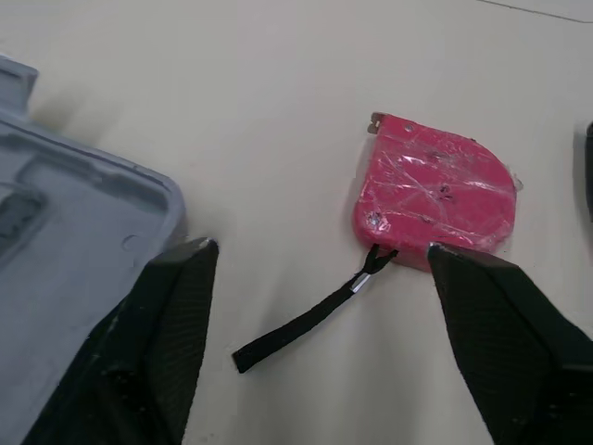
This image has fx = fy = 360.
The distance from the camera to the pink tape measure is 132 millimeters.
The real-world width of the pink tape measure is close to 55 millimeters.
